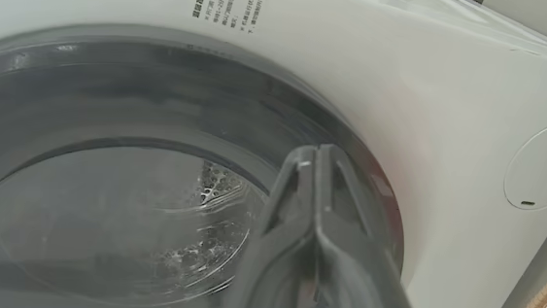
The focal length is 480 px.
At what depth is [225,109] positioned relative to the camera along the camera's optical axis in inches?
15.65

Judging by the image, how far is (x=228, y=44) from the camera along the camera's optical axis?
394 mm

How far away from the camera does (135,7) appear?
37.2cm

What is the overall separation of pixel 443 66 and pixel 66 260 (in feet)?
1.426

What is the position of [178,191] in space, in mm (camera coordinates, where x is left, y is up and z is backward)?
(95, -38, -498)

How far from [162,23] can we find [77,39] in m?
0.062

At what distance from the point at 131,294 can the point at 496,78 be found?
46.6 centimetres

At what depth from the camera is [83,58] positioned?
36.2 cm

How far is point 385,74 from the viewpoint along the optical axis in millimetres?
425

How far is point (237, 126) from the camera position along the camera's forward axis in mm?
408

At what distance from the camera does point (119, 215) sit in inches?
20.25

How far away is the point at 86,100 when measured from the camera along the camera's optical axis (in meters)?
0.384

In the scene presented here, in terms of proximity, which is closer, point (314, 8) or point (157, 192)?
point (314, 8)

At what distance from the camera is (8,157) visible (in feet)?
1.363

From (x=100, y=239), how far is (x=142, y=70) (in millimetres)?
233

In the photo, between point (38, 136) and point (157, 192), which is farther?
point (157, 192)

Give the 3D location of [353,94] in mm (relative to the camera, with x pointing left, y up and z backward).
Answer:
(-72, 55, -429)

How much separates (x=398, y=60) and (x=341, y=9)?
0.073m

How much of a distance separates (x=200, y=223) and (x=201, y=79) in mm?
203

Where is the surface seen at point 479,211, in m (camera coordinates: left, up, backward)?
(-0.235, -0.065, -0.521)
